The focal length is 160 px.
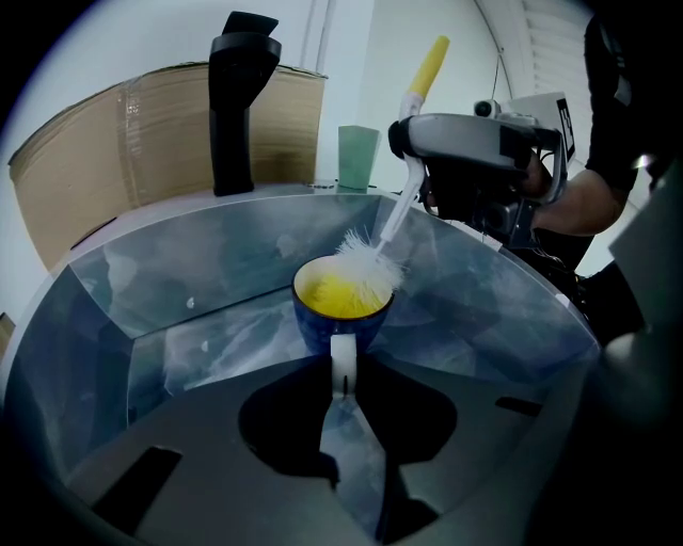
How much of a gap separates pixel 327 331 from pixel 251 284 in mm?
144

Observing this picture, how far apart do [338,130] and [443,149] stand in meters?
0.21

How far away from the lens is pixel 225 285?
0.18 m

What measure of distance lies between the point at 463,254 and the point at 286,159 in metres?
0.32

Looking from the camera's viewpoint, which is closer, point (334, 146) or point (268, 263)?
point (268, 263)

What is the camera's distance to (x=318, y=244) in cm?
23.2

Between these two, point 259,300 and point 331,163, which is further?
point 331,163

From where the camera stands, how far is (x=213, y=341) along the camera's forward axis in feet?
0.52

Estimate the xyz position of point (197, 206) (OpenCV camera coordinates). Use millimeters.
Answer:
(-145, -68, 125)

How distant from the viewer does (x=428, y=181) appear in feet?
0.40

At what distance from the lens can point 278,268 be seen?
215mm

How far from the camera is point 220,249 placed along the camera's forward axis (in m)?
0.15

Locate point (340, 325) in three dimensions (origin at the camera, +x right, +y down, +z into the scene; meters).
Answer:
(0.000, 0.039, 0.113)

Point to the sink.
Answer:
(159, 309)

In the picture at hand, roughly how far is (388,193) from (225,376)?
354mm

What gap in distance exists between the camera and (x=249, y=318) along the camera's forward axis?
0.631ft

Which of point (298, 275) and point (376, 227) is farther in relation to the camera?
point (376, 227)

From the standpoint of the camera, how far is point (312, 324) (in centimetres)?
12.1
